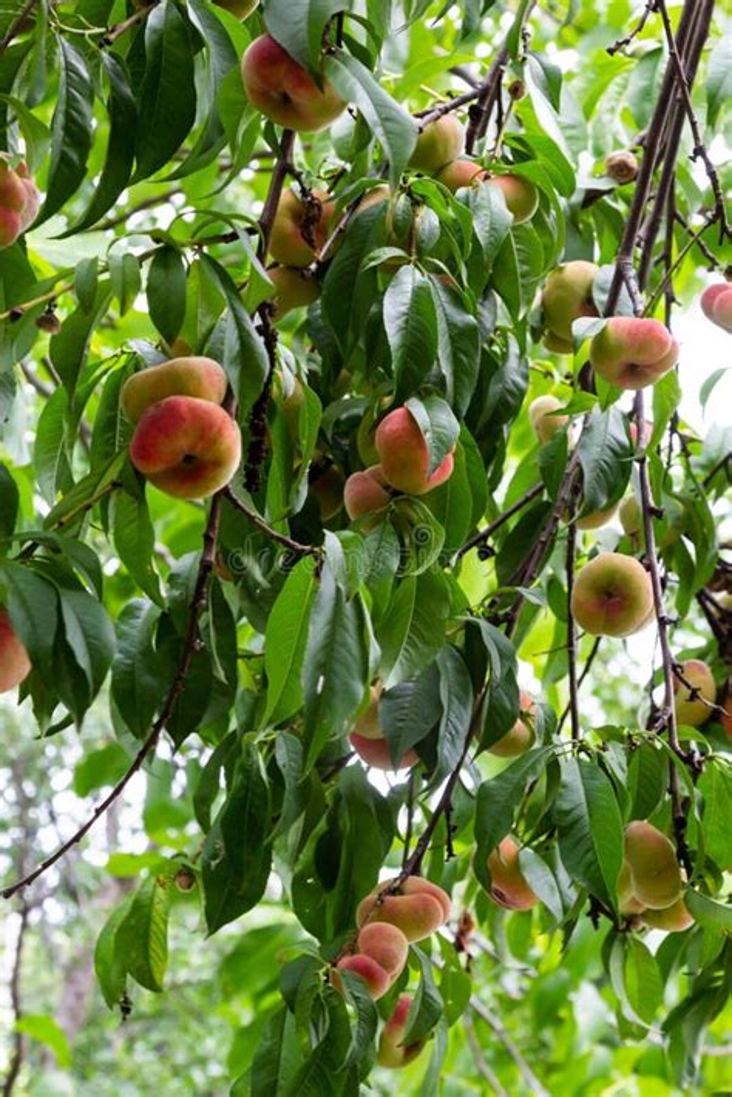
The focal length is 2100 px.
[request] Could you tell me the width of the peach at 186,446?
[reply] approximately 6.2 cm
